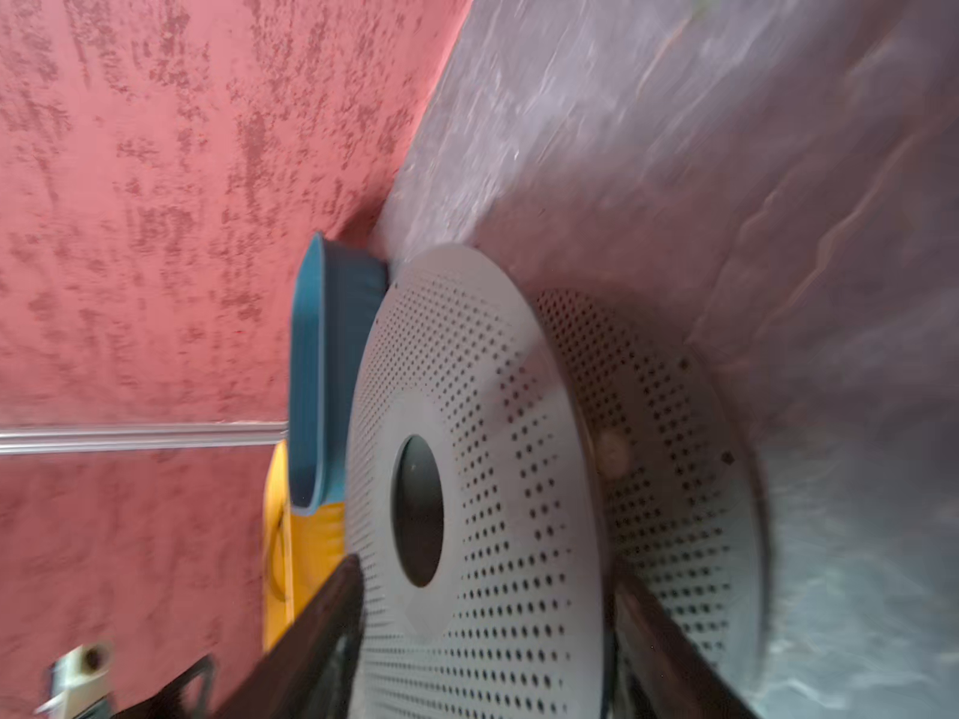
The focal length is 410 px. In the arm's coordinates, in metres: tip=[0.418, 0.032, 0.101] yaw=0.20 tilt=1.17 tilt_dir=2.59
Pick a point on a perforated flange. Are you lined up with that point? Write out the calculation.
Perforated flange: at (486, 642)
Going straight down, the gripper lands at: (524, 569)
Gap right in the picture ≈ -0.015 m
Gap up in the picture ≈ -0.019 m
Picture right, in the arm's axes = (cos(yaw), sin(yaw)) = (cos(0.20), sin(0.20)) = (0.980, 0.199)
Picture up, in the arm's axes = (-sin(yaw), cos(yaw)) = (-0.199, 0.980)
Move = gap right × picture right + gap up × picture up = -0.015 × (0.980, 0.199) + (-0.019) × (-0.199, 0.980) = (-0.011, -0.022) m
Target = tip + move = (0.418, 0.032) + (-0.011, -0.022) = (0.407, 0.010) m
Distance to move = √((-0.011)² + (-0.022)²) = 0.025 m
Lined up (within 0.02 m)? 0.025 ≥ 0.02, so no
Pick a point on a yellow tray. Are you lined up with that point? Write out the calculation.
Yellow tray: at (302, 540)
Going straight down, the gripper lands at: (524, 569)
Gap right in the picture ≈ -0.378 m
Gap up in the picture ≈ -0.060 m, ignoring height (the point only appears above the landing spot because of the viewpoint)
Picture right, in the arm's axes = (cos(yaw), sin(yaw)) = (cos(0.20), sin(0.20)) = (0.980, 0.199)
Picture up, in the arm's axes = (-sin(yaw), cos(yaw)) = (-0.199, 0.980)
Move = gap right × picture right + gap up × picture up = -0.378 × (0.980, 0.199) + (-0.060) × (-0.199, 0.980) = (-0.358, -0.134) m
Target = tip + move = (0.418, 0.032) + (-0.358, -0.134) = (0.060, -0.102) m
Distance to move = √((-0.358)² + (-0.134)²) = 0.382 m
Lined up (within 0.02 m)? 0.382 ≥ 0.02, so no
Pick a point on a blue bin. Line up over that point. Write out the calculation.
Blue bin: at (343, 280)
Going straight down, the gripper lands at: (524, 569)
Gap right in the picture ≈ -0.264 m
Gap up in the picture ≈ 0.163 m
Picture right, in the arm's axes = (cos(yaw), sin(yaw)) = (cos(0.20), sin(0.20)) = (0.980, 0.199)
Picture up, in the arm's axes = (-sin(yaw), cos(yaw)) = (-0.199, 0.980)
Move = gap right × picture right + gap up × picture up = -0.264 × (0.980, 0.199) + 0.163 × (-0.199, 0.980) = (-0.291, 0.107) m
Target = tip + move = (0.418, 0.032) + (-0.291, 0.107) = (0.127, 0.139) m
Distance to move = √((-0.291)² + 0.107²) = 0.310 m
Lined up already (within 0.02 m)? 0.310 ≥ 0.02, so no
